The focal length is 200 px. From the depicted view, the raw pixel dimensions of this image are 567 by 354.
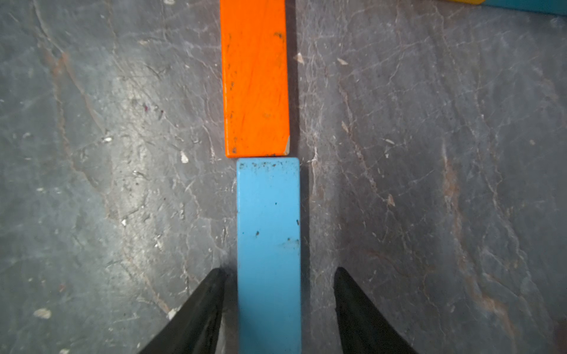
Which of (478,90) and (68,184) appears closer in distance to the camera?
(68,184)

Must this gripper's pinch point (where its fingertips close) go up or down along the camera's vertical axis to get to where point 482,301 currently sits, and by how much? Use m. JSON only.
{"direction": "down", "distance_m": 0.023}

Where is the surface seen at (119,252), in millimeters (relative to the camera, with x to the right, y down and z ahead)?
(-75, 35, 93)

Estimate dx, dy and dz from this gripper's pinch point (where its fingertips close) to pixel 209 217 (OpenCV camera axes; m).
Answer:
(-0.035, -0.029, 0.004)

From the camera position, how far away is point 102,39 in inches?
3.61

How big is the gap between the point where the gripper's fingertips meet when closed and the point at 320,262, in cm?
2.5

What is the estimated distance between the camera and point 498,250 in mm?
123

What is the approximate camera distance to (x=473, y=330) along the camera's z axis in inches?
4.75

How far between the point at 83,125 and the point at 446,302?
0.697ft

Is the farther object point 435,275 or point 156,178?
point 435,275

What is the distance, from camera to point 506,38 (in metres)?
0.123

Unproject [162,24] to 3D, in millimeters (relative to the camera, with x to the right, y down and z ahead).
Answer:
(-56, -67, 95)

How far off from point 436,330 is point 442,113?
120 mm

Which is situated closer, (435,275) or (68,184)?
(68,184)

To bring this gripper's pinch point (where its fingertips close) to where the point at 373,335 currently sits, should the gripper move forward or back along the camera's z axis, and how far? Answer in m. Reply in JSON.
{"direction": "back", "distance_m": 0.036}

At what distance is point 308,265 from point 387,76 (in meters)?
0.107

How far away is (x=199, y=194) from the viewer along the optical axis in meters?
0.098

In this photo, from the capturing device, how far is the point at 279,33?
0.293ft

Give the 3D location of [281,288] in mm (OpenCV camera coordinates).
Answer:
(1, 50, 90)

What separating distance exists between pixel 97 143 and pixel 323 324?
0.465 ft

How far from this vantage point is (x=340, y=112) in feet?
0.355

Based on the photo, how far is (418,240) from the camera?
115 millimetres

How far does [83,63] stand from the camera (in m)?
0.091

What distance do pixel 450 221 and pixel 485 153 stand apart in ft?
0.150

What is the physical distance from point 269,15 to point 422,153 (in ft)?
0.352
